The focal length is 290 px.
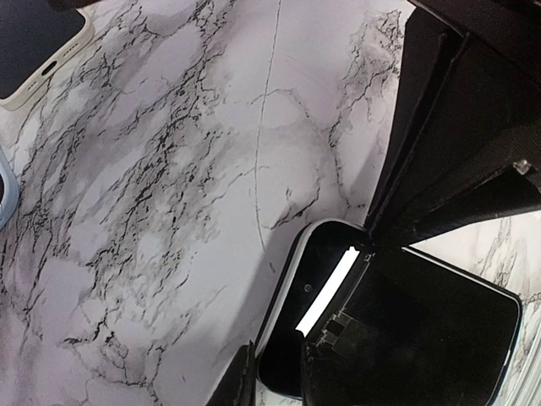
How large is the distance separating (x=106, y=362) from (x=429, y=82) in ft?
0.515

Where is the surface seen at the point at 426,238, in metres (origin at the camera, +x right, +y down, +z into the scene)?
(0.055, 0.011, 0.094)

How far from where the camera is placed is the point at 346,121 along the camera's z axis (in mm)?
135

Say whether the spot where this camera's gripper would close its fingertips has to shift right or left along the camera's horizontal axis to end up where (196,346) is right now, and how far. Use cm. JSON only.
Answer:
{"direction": "left", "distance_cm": 3.4}

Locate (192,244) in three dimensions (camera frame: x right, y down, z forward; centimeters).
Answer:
(-3.5, 1.5, 11.5)

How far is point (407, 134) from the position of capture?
7.1 cm

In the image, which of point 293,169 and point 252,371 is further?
point 293,169

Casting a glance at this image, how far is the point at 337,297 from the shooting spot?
100 mm

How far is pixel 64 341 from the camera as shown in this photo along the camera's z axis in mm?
98

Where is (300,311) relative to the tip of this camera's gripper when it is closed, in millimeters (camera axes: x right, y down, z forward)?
(8, -17, 4)

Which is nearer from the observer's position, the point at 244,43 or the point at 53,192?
the point at 53,192

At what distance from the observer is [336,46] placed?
0.145m

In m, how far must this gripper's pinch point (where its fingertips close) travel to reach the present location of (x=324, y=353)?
0.017

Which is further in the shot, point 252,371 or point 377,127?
point 377,127

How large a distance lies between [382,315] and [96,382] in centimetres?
13.0

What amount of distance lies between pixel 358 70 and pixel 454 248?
0.363 ft

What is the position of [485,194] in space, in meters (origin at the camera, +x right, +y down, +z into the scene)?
(0.070, -0.005, 0.078)

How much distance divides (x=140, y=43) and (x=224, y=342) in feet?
0.522

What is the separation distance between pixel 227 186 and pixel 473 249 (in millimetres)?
136

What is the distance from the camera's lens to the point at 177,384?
10.2cm

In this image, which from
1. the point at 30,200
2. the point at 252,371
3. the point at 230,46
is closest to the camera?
the point at 252,371

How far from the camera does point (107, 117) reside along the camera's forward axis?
120 mm

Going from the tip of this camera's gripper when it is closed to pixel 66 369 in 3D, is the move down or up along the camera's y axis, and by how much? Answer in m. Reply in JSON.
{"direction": "down", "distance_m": 0.022}

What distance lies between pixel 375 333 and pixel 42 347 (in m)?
0.153

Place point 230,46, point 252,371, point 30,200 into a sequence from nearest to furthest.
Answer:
point 252,371, point 30,200, point 230,46

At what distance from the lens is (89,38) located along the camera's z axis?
0.123m

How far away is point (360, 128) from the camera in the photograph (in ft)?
0.446
